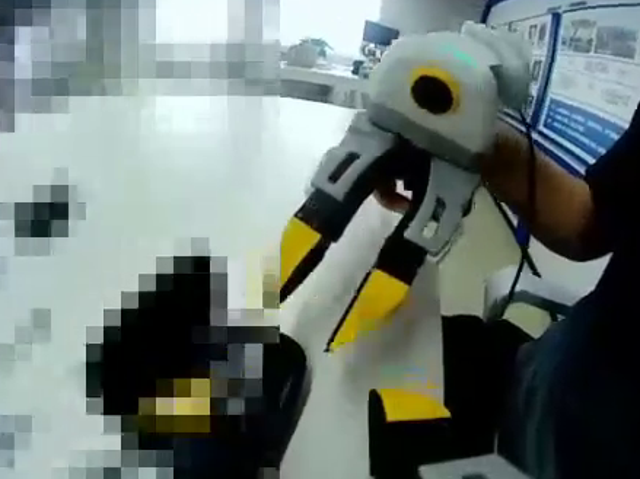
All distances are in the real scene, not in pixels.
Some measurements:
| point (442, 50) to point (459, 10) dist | 476.9 cm |
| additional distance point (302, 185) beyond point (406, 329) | 15.0 cm |
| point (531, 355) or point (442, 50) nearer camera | Point (442, 50) |
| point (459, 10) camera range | 311.9 cm |
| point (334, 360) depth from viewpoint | 17.5 cm |
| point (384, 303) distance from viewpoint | 14.4 cm |
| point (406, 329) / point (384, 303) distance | 7.3 cm |
